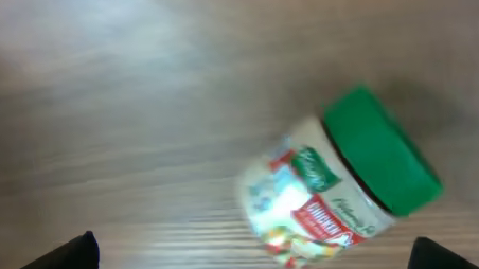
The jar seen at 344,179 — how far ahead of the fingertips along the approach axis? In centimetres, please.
4.9 cm.
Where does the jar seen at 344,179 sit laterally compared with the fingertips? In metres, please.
Right 0.038 m.
